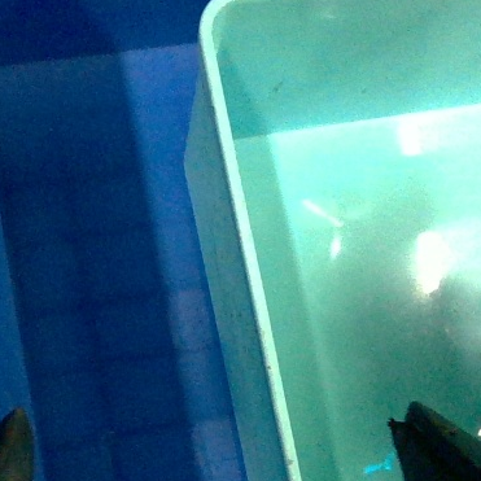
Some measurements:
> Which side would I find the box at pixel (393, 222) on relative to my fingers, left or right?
Right, that's it.
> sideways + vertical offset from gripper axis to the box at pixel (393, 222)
The gripper should go 0.103 m right and 0.024 m down.
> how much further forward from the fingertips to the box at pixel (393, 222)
Approx. 0.172 m.
